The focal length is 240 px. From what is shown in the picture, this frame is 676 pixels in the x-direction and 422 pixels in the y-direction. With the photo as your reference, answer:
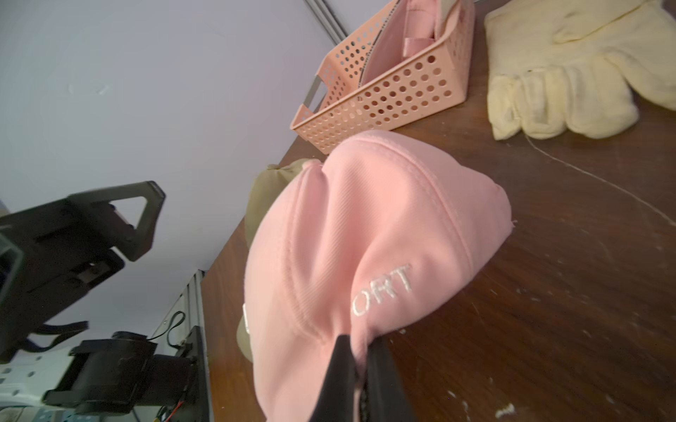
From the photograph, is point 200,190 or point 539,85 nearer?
point 539,85

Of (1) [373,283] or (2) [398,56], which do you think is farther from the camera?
(2) [398,56]

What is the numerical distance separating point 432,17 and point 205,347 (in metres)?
0.584

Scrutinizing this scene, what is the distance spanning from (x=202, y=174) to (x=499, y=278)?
63.1 centimetres

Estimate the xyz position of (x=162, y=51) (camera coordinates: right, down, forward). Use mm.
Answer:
(-376, -302, 473)

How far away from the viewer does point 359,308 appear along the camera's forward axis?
0.085 meters

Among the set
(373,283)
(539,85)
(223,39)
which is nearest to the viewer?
(373,283)

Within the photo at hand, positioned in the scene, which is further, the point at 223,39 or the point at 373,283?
the point at 223,39

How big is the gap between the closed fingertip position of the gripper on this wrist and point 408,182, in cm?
6.7

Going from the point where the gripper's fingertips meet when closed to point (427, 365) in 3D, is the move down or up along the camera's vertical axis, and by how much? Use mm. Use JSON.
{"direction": "down", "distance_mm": 63}

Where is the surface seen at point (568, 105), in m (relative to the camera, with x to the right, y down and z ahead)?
(0.188, -0.086, 0.203)

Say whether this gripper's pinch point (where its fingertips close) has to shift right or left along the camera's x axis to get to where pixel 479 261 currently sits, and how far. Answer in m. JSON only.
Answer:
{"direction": "right", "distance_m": 0.051}

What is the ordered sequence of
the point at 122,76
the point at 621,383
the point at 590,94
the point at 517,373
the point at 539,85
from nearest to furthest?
1. the point at 621,383
2. the point at 517,373
3. the point at 590,94
4. the point at 539,85
5. the point at 122,76

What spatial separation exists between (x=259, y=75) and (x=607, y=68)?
0.608 m

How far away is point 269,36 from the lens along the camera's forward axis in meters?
0.562

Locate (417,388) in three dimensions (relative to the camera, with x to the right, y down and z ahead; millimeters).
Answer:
(53, 129, 185)

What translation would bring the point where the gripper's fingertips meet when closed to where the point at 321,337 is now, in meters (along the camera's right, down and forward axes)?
(-0.012, -0.003, 0.001)

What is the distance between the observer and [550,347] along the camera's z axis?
0.489 feet

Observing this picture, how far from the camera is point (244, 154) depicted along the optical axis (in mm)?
611

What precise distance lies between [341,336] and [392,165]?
0.068 metres

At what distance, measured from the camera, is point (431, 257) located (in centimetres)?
9.2

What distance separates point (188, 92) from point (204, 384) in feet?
1.737

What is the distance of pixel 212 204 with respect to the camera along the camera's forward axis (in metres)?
0.611

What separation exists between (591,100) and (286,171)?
0.958 feet

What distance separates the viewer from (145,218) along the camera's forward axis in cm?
20.1

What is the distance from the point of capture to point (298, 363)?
0.100 metres

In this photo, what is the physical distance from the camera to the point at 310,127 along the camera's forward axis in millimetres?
403
